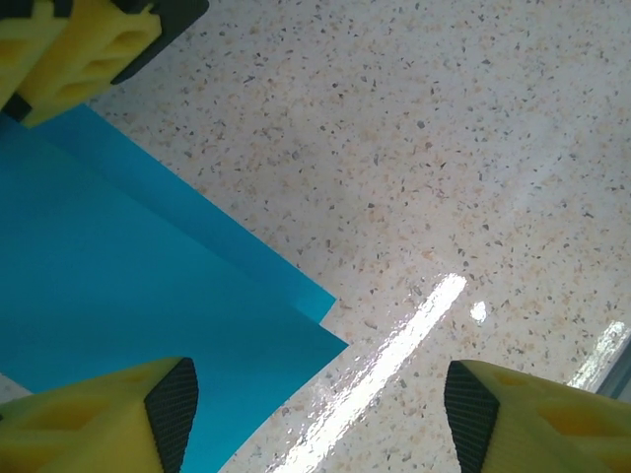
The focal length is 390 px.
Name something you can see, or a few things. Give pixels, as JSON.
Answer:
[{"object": "sheet", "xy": [117, 296]}]

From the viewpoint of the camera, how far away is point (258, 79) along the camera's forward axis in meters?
0.166

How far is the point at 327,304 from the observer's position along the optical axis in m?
0.165

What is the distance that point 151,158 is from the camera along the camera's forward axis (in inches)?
6.08

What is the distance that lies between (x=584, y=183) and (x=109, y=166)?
0.225 m

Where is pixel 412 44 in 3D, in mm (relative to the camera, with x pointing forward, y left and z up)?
(183, -47, 92)

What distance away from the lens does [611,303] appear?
0.195 m

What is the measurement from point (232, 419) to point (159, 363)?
7.9cm

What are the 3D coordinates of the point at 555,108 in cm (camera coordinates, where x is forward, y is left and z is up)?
(19.7, -12.4, 6.6)

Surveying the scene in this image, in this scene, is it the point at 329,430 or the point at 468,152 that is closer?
the point at 329,430

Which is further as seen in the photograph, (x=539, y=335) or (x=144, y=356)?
(x=539, y=335)

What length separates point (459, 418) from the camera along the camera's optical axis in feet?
0.280

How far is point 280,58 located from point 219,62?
0.027m

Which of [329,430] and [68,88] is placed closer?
[68,88]

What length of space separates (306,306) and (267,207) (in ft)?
0.148

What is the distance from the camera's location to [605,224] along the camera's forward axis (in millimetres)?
198

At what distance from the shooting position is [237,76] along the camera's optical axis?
0.539 feet

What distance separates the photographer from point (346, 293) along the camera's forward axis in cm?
16.7
